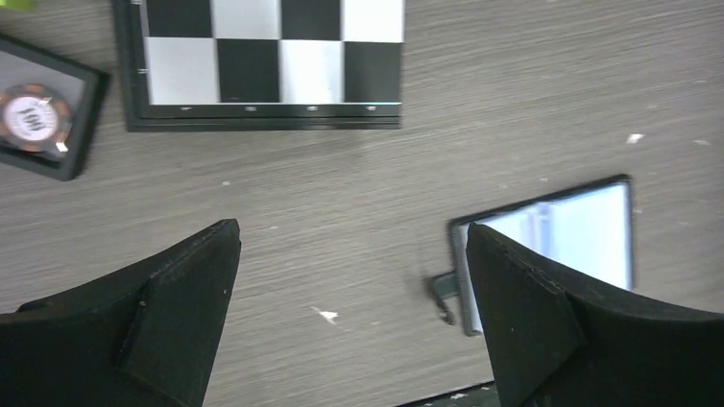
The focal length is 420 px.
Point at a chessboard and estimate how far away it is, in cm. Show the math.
Position in the image: (261, 27)
Edge pixels: (117, 38), (402, 38)
Span in the image = 402 - 117 = 285 px
Actual span ≈ 15.7 cm
Depth = focal length * actual span / span in the image = 420 * 15.7 / 285 = 23.1 cm
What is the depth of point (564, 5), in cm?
29.5
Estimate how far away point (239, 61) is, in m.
0.233
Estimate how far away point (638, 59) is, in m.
0.314
